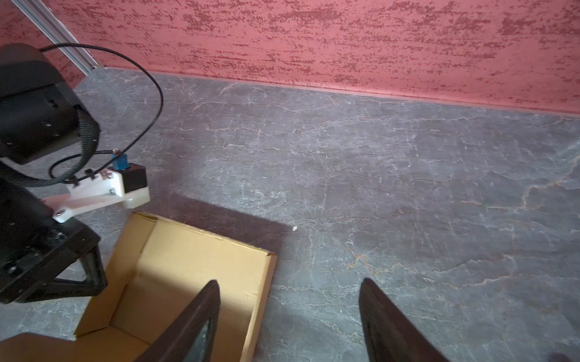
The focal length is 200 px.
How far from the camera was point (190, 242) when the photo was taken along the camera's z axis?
0.994 ft

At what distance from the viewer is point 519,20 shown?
11.13 inches

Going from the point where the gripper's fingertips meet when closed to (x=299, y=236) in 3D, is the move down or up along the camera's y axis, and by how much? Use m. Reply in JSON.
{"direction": "down", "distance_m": 0.033}

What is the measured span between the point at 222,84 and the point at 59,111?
35.3 centimetres

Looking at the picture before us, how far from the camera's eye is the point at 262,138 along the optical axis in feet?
1.281

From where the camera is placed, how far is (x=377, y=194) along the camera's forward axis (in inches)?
12.35

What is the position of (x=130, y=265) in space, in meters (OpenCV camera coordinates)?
(-0.221, 0.119, 0.288)

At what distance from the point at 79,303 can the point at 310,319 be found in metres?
0.323

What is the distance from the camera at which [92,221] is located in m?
0.346

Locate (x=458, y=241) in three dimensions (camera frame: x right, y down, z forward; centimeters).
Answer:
(22.9, 8.3, 27.1)

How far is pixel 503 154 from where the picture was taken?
1.051 feet

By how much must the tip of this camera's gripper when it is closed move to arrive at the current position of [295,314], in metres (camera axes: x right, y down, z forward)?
(0.012, 0.111, 0.159)

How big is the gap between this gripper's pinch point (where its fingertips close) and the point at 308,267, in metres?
0.196

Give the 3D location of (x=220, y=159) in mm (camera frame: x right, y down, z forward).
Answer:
(-123, -27, 377)

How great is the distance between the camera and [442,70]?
1.187ft

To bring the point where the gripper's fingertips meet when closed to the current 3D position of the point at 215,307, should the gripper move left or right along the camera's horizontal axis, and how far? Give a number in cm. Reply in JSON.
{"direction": "left", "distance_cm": 3.0}

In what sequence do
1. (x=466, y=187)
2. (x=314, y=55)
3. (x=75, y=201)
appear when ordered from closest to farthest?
(x=75, y=201) < (x=466, y=187) < (x=314, y=55)

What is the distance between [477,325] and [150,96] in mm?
686

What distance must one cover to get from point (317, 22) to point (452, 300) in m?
0.428

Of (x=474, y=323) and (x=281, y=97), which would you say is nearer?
(x=474, y=323)

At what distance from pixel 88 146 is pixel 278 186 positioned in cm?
23.0

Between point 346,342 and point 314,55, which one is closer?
point 346,342

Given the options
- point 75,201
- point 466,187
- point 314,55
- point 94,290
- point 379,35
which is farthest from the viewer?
point 314,55

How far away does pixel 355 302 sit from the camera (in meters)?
0.252

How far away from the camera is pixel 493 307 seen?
0.236 metres

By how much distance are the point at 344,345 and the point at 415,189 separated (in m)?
0.222

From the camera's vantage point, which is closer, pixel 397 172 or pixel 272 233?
pixel 272 233
